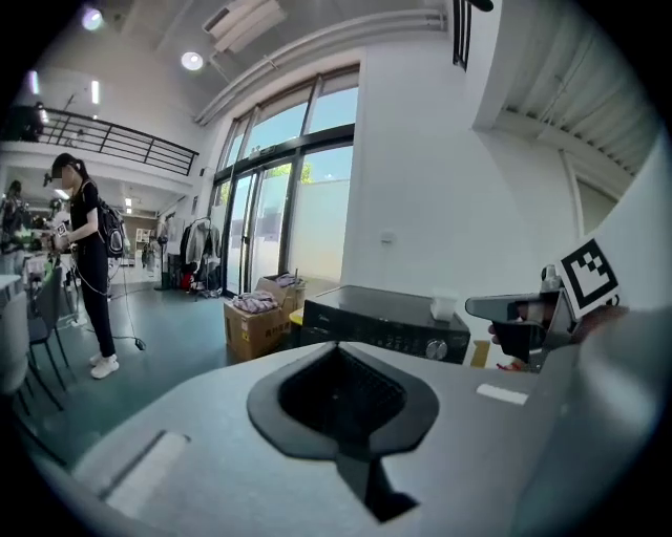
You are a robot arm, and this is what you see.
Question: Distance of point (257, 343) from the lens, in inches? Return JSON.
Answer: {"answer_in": 48.8}

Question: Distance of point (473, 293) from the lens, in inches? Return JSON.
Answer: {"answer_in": 40.4}

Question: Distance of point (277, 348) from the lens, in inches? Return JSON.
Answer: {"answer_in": 57.4}

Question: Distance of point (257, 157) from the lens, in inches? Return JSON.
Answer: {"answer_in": 90.8}

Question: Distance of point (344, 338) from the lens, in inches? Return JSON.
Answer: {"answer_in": 20.9}

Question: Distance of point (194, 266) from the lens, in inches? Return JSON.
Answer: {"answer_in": 102.8}

